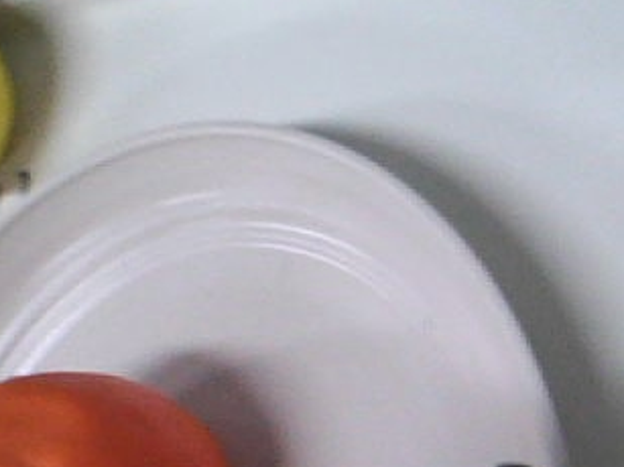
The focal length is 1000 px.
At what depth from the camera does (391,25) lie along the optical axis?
0.820 ft

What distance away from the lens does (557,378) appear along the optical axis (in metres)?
0.196

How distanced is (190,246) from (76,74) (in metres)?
0.080

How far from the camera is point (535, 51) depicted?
0.738 ft

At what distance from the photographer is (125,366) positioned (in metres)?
0.260

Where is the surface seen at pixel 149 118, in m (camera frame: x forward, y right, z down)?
(0.286, -0.046, -0.032)

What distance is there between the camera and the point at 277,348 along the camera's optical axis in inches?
9.26

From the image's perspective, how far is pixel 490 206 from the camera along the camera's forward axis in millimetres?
218

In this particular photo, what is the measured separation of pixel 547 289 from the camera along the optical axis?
8.03 inches

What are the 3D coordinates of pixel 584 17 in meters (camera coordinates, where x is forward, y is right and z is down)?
(0.221, 0.060, -0.047)

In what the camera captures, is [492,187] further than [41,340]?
No

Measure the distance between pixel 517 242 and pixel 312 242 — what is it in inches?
2.06

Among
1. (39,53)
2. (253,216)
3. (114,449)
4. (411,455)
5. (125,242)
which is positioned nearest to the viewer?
(114,449)

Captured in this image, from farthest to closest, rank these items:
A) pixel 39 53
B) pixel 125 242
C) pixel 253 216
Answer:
pixel 39 53
pixel 125 242
pixel 253 216

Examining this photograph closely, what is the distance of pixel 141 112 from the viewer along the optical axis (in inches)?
11.32

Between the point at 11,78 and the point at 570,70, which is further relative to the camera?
the point at 11,78

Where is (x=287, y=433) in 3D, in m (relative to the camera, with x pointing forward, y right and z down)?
(0.225, -0.006, 0.045)

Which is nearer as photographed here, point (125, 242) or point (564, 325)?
point (564, 325)

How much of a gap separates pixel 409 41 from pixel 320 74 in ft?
0.083

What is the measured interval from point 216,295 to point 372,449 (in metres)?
0.062

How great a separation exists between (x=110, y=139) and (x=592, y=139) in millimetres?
142

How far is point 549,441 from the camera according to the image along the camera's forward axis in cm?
18.0

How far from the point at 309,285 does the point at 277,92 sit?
56 mm
